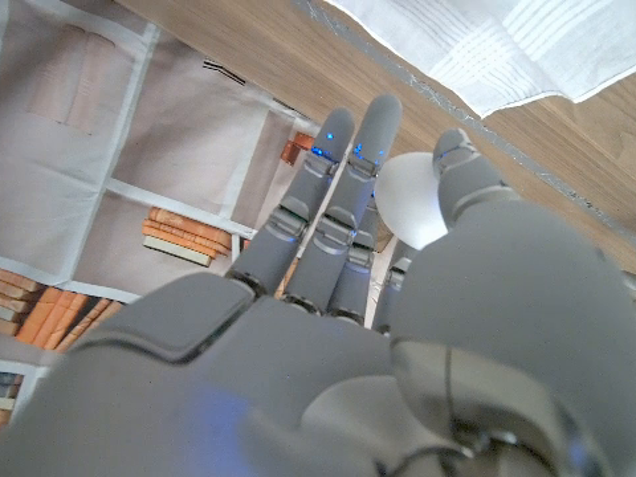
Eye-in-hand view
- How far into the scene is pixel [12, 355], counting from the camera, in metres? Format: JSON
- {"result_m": 0.474}
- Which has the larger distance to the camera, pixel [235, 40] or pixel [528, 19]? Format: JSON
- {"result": "pixel [235, 40]"}
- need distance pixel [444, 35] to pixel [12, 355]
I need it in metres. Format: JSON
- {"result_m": 0.663}
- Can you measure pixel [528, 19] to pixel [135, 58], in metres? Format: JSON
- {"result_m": 0.492}
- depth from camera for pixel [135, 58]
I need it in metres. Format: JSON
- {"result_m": 0.453}
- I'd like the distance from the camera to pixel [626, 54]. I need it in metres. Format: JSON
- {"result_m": 0.146}
